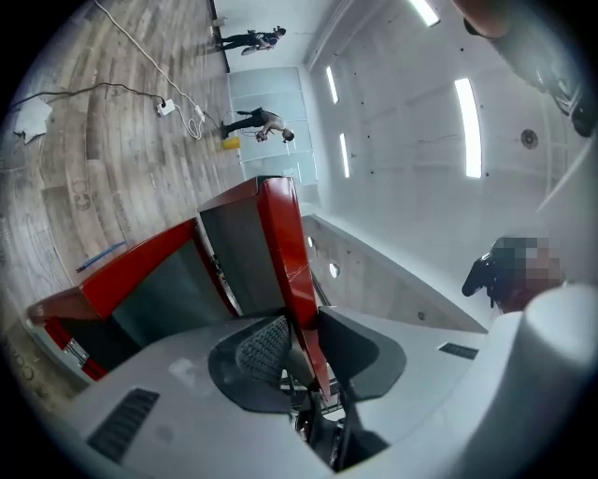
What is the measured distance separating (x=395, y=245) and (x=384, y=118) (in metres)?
3.242

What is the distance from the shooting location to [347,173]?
3.681 meters

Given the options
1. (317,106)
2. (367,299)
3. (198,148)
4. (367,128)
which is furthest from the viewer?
(367,299)

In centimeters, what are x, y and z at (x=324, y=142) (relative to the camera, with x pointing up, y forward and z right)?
(328.0, 433.9, 77.2)

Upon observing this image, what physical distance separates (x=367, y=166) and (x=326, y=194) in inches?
68.06

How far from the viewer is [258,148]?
3.855 metres

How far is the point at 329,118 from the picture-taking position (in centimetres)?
398.6

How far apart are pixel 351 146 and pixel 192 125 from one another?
4.385 metres

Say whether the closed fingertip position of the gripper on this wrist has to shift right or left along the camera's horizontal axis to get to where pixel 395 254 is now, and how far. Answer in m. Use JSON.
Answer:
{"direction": "right", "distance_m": 1.534}

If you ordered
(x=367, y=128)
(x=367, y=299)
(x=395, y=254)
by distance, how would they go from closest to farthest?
1. (x=395, y=254)
2. (x=367, y=128)
3. (x=367, y=299)

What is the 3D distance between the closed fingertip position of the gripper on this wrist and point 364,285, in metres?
5.889

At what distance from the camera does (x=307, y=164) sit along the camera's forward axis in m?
4.484

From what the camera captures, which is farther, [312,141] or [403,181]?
[312,141]

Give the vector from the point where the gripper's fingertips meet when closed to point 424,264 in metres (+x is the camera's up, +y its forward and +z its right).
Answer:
(-0.346, 1.600, 1.813)

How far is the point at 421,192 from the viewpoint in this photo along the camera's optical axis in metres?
2.501

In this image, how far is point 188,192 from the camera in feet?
3.011

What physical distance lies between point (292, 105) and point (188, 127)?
4262 millimetres

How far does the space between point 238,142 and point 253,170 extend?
185.6cm

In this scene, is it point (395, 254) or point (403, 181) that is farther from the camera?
point (403, 181)

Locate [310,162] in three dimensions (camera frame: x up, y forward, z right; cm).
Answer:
(255.7, 448.3, 28.3)

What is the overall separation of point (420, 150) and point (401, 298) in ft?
12.731

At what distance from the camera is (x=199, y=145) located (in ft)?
3.817

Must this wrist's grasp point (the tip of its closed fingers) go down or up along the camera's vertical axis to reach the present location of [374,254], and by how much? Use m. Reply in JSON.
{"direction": "down", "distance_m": 0.258}

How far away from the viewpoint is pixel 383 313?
4208 millimetres

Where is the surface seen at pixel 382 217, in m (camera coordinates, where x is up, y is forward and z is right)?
(0.580, 3.770, 2.324)

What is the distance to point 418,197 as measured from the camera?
8.612 feet
